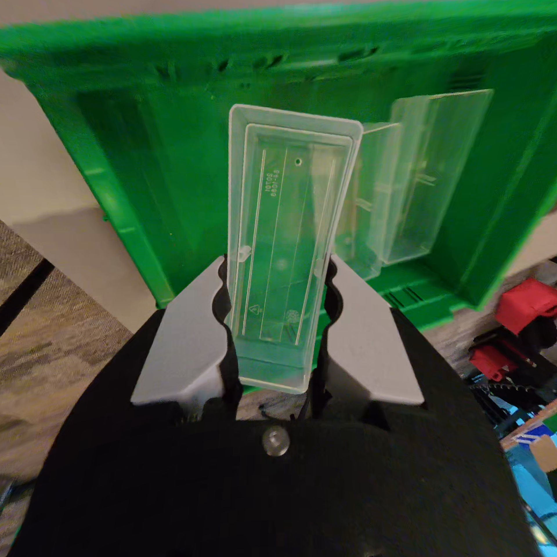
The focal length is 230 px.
The depth at the point at x=271, y=159 is 114 millimeters.
The depth at the point at x=71, y=93 is 104 millimeters.
The depth at the point at x=312, y=354 is 150 millimeters.
The depth at the green bin seen at x=150, y=126 is 156 millimeters.
The depth at the point at x=540, y=535 is 3694 millimeters.
The depth at the point at x=511, y=113 is 169 millimeters.
